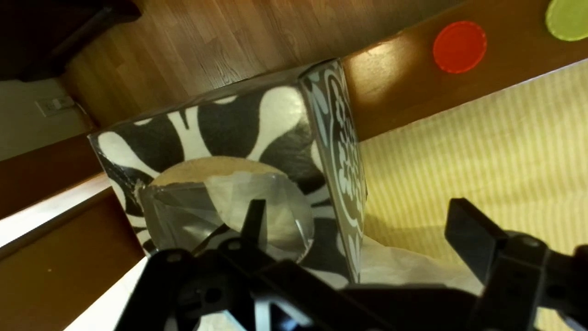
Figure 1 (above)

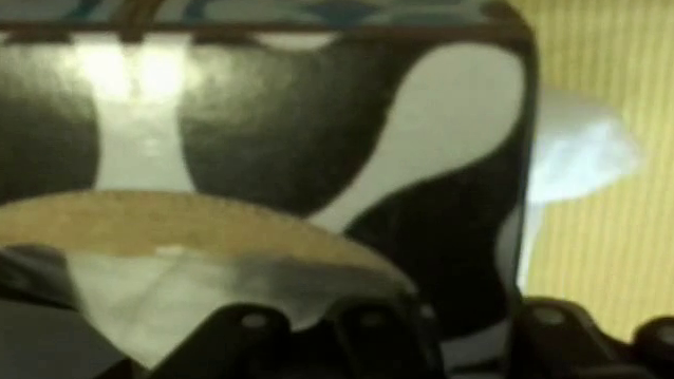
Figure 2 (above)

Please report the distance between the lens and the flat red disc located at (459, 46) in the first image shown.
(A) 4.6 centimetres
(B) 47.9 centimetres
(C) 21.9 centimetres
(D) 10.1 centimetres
C
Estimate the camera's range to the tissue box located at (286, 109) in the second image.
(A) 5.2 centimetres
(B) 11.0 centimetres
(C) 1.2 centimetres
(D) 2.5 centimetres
B
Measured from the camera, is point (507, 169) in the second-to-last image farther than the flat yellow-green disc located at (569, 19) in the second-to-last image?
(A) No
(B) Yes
B
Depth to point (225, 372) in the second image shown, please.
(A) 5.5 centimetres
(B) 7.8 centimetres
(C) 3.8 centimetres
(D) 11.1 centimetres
D
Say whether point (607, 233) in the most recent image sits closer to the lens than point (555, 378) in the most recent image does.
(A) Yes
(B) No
B
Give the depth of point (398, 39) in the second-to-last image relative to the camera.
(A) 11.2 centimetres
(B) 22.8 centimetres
B
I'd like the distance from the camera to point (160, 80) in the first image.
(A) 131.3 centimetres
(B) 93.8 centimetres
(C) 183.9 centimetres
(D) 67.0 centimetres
A
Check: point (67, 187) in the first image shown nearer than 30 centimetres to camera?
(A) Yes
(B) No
B
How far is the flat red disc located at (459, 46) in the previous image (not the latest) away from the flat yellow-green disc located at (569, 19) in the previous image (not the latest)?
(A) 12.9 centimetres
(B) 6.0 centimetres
B
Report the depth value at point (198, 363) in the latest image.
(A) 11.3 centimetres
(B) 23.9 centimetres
A
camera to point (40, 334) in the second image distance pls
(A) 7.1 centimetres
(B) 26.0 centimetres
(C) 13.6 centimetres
C
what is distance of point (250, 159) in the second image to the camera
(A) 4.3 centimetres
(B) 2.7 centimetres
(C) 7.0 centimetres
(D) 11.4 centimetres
D
